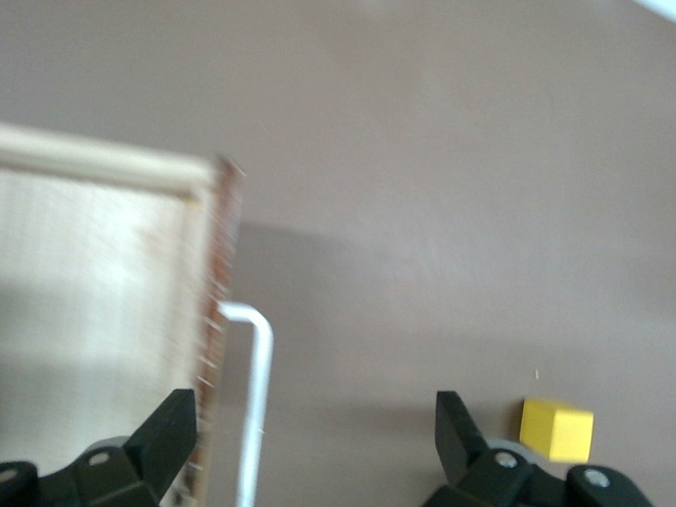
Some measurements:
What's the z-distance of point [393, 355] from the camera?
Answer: About 43 cm.
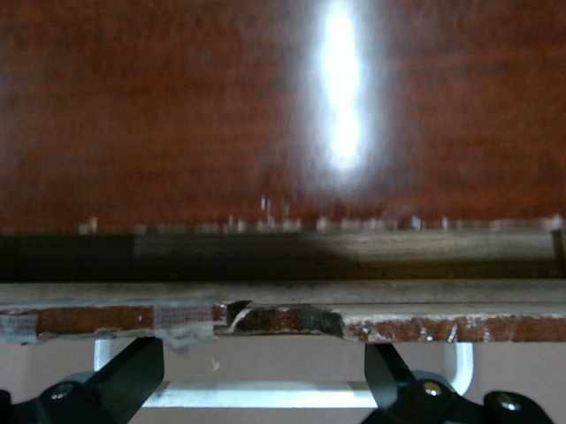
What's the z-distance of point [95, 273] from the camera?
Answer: About 16 cm.
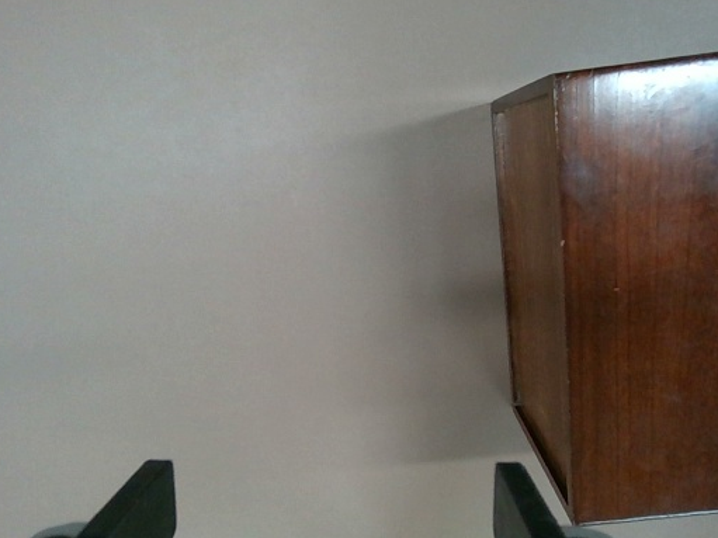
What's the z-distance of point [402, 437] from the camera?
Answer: About 65 cm.
